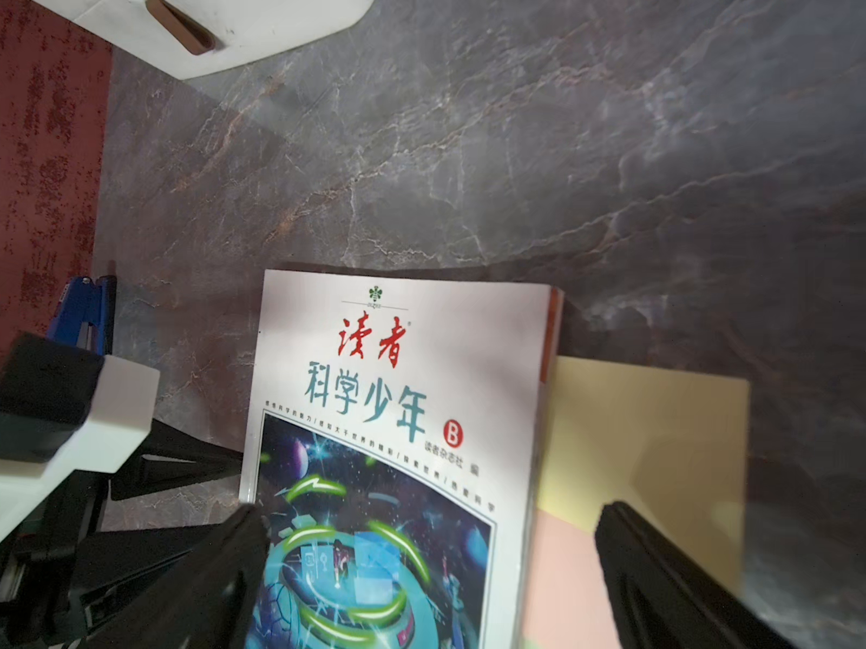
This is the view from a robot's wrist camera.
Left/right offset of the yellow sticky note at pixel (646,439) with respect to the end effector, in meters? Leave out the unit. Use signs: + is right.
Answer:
+0.074
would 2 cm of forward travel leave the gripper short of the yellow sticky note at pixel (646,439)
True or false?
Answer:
True.
